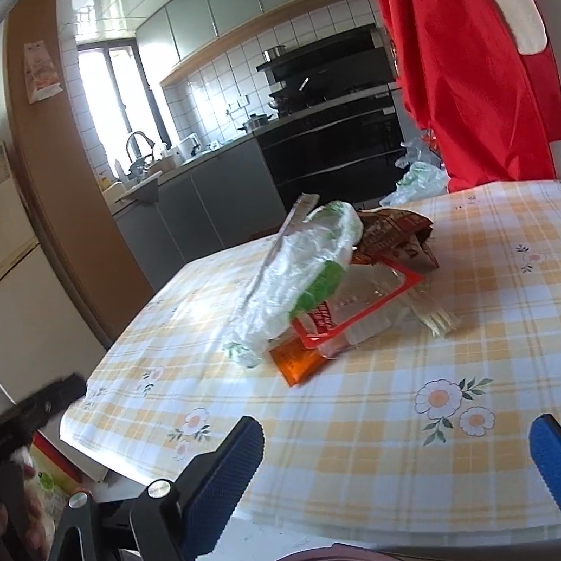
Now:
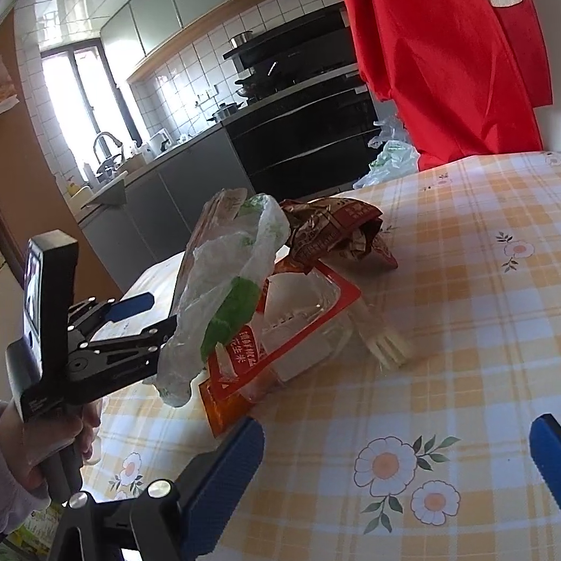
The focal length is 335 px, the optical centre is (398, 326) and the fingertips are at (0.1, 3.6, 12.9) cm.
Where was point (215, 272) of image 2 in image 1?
[306, 256]
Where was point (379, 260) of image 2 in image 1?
[423, 260]
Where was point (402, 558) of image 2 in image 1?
[454, 459]
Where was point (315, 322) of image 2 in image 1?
[382, 299]
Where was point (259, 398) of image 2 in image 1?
[333, 355]
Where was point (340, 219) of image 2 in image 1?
[401, 225]
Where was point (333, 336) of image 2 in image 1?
[392, 313]
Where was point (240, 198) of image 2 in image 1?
[311, 202]
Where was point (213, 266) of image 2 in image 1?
[304, 252]
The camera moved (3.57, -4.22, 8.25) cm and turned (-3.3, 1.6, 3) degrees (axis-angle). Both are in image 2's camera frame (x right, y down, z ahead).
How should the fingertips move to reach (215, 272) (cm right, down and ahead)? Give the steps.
Same point in image 1: (306, 256)
Lens distortion: too large to triangulate
Depth by eye ≈ 18.2 cm
Right of the camera ≈ -11.3 cm
Down from the camera ≈ -3.4 cm
From the fingertips = (right, down, depth) - fingertips = (-11.3, -3.4, 18.2) - (0.1, 3.6, 12.9) = (-11.4, -7.0, 5.3) cm
Would closing now pinch that exact spot? no
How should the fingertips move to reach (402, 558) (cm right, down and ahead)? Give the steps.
Same point in image 1: (454, 459)
Lens distortion: too large to triangulate
Depth by eye ≈ 14.5 cm
Right of the camera ≈ 0.2 cm
Down from the camera ≈ 12.1 cm
From the fingertips = (right, down, depth) - fingertips = (0.2, 12.1, 14.5) - (0.1, 3.6, 12.9) = (0.1, 8.5, 1.6) cm
Would closing now pinch that exact spot? no
